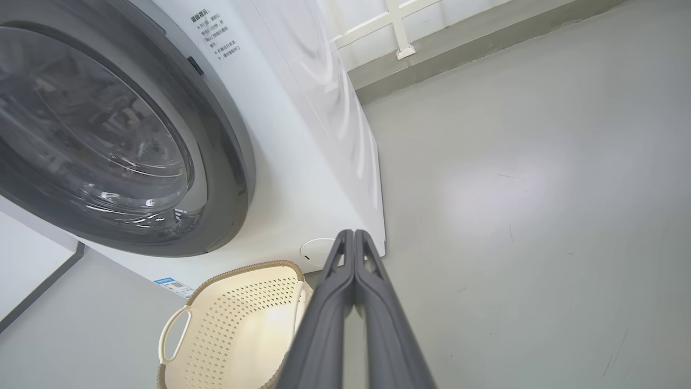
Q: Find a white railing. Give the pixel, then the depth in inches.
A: (398, 27), 37.9 inches
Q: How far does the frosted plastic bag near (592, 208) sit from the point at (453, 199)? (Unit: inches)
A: not in view
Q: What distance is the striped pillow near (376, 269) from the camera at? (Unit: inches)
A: no striped pillow visible
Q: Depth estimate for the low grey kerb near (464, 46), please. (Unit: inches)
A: around 36.3 inches
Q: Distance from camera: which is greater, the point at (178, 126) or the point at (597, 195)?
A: the point at (597, 195)
